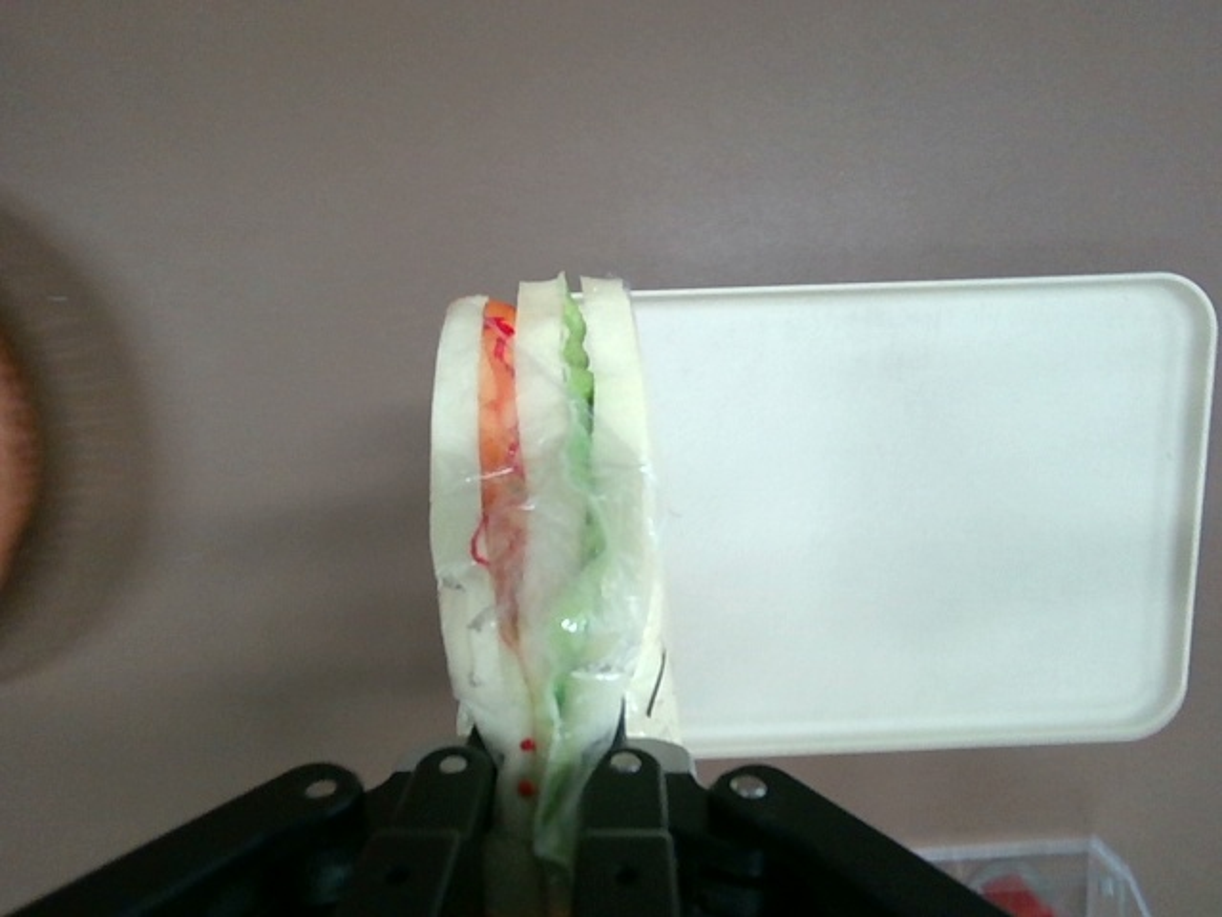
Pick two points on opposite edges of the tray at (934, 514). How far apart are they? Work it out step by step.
Real span ≈ 27.2 cm
Edges: (915, 283), (931, 747)
Apparent span = √((931 - 915)² + (747 - 283)²) = 464 px
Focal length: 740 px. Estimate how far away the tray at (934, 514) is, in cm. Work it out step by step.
Distance from the camera = focal length · real span / apparent span = 740 · 27.2 / 464 = 43.4 cm
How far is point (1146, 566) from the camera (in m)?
0.427
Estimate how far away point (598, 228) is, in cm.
39.8
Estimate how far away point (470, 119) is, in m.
0.390
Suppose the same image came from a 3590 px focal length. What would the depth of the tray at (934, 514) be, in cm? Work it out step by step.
Distance from the camera = focal length · real span / apparent span = 3590 · 27.2 / 464 = 210.4 cm
